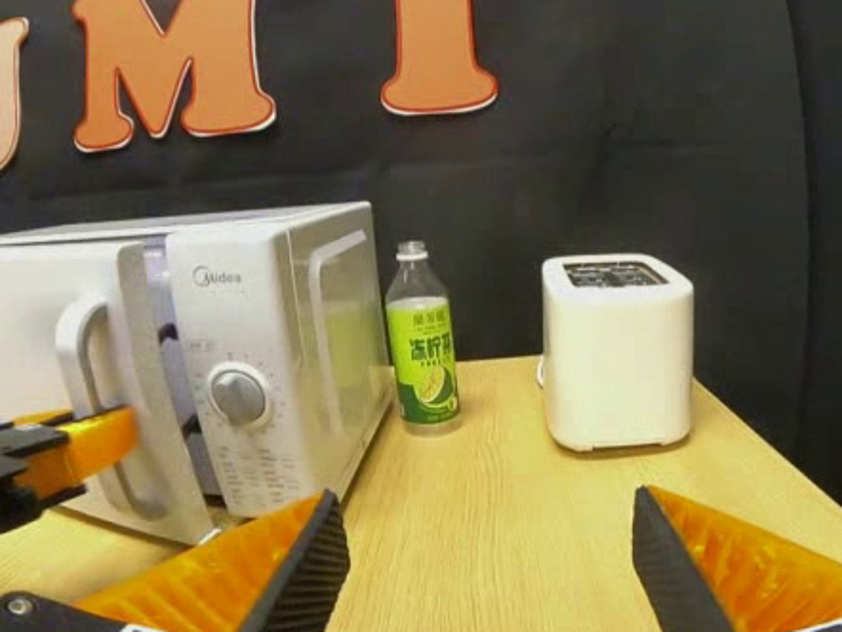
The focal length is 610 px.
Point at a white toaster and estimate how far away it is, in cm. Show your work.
Position in the image: (616, 349)
Endpoints: (543, 353), (694, 353)
Apparent size = 694 - 543 = 151 px
True size ~ 12.4 cm
Depth = focal length * true size / apparent size = 610 * 12.4 / 151 = 50.1 cm
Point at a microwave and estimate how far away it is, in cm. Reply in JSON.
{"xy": [282, 330], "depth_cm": 35.9}
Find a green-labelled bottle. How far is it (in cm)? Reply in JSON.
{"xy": [420, 339], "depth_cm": 56.1}
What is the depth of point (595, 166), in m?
0.809
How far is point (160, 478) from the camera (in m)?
0.307
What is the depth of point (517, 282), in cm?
82.5
